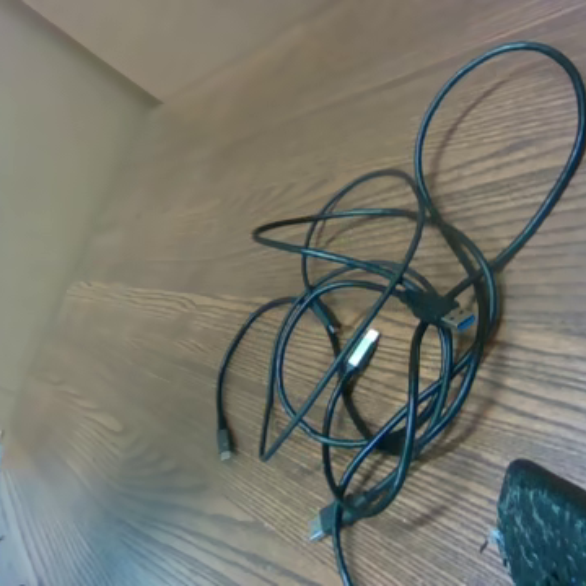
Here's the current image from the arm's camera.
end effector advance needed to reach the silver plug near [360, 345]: 9.3 inches
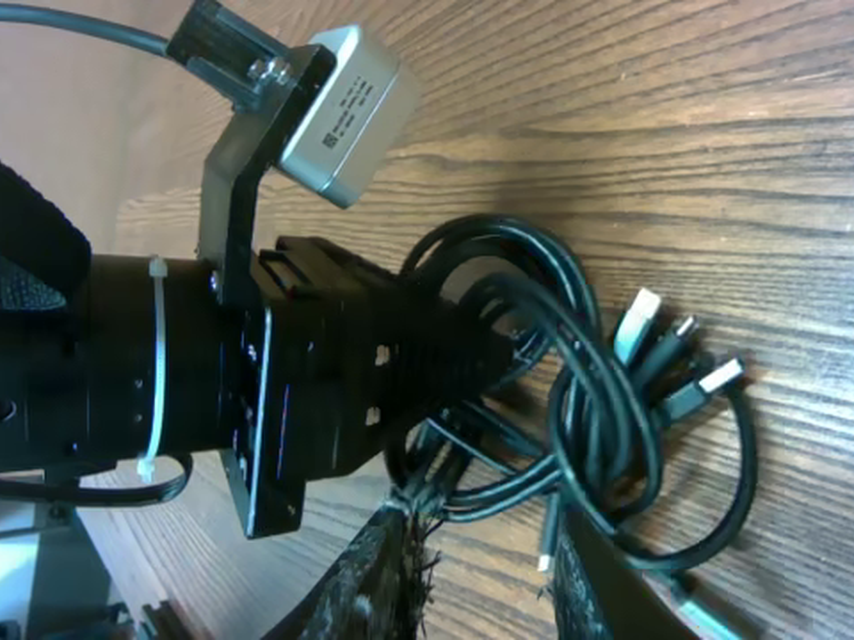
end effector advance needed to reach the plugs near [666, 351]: 3.5 inches
